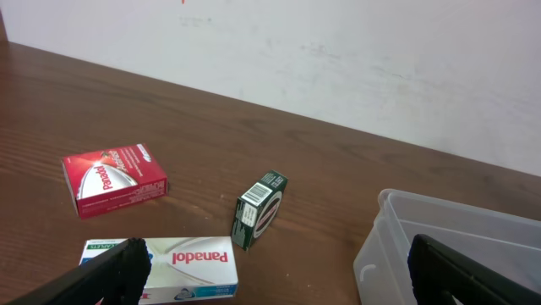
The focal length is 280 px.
1. Is the red box at (115, 176) to the gripper's left or to its right?
Left
2. Where is the small green box at (258, 202) left-right relative to the gripper fingers, and how far? Measure in cm.
Left 1.3 centimeters
3. Tell me how to nudge the arm so it's aiming right at the white box at (194, 269). Measure in cm.
Left 6.4 centimeters; down 11.6 centimeters
4. Right or left: which way to slide the gripper toward the container at (494, 236)?
Right
5. What's the forward offset of the small green box at (258, 202) from the fingertips along the tool axis? Measure in cm.
Approximately 14.3 centimeters
6. Going 13 centimeters along the direction the fingers point: short of the red box at (115, 176) still?
Yes
7. Would the hand remain short of the white box at (194, 269) following a 20 centimeters forward move along its axis?
No
